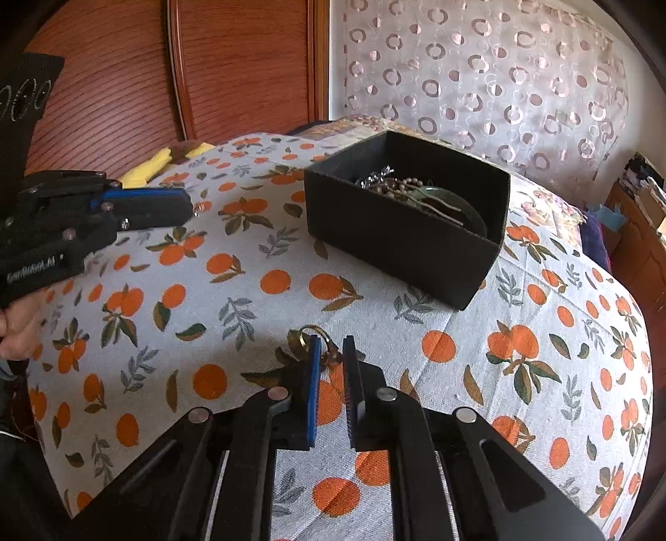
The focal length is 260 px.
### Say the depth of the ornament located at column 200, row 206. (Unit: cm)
About 23.1 centimetres

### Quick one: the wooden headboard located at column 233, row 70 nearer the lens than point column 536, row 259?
Nope

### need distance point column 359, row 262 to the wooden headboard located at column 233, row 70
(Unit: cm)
About 97.9 centimetres

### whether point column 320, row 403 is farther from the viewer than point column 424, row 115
Nope

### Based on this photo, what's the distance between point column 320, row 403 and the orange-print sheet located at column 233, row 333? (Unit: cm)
About 6.5 centimetres

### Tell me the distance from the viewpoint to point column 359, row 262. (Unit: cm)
About 17.7 centimetres

